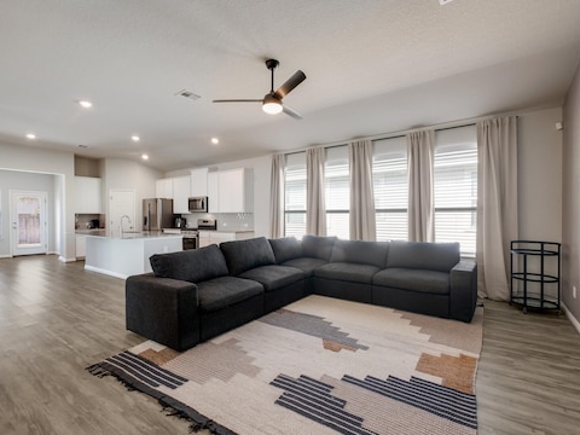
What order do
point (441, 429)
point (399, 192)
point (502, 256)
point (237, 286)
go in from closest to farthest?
1. point (441, 429)
2. point (237, 286)
3. point (502, 256)
4. point (399, 192)

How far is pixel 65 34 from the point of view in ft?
8.55

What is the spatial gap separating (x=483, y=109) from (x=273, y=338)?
149 inches

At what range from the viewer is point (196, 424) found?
69.6 inches

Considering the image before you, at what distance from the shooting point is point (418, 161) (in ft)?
15.1

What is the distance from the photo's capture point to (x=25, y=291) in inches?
180

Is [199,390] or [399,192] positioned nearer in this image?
[199,390]

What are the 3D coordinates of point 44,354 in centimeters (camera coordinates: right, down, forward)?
(-203, 114, 257)

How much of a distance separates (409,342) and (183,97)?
3778 millimetres

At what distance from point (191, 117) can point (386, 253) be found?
3.53 metres

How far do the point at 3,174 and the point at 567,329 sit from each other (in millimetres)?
11386

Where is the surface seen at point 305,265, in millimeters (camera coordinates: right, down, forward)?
(227, 704, 4509)

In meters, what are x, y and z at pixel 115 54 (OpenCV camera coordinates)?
(-1.64, -1.53, 2.90)

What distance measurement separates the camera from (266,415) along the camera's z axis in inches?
72.1

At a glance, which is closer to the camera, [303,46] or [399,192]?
[303,46]

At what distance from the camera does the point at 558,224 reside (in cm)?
373

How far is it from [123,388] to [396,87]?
12.5ft

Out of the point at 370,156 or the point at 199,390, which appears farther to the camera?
the point at 370,156

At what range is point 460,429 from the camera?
1698mm

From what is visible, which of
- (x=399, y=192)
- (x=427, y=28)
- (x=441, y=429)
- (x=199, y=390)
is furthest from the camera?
(x=399, y=192)

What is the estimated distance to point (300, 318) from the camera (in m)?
3.35

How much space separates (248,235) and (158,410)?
16.2 feet

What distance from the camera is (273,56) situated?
2874 millimetres
